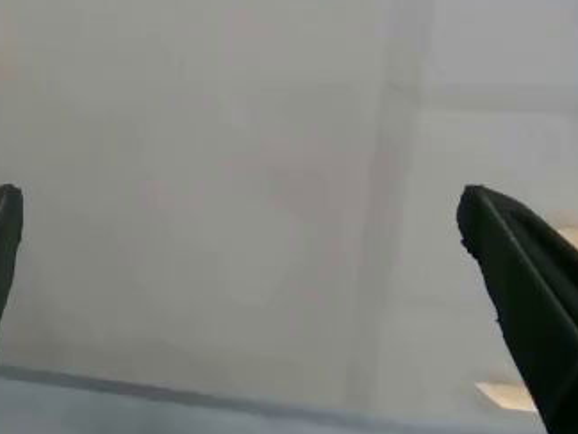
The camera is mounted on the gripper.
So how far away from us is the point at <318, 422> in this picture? 85.1 centimetres
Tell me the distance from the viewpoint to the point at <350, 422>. 85.2 centimetres
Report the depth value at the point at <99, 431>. 81.4 centimetres
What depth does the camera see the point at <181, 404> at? 85.9 centimetres
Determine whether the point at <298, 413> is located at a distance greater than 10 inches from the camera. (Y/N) Y
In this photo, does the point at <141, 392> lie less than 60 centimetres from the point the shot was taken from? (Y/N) N
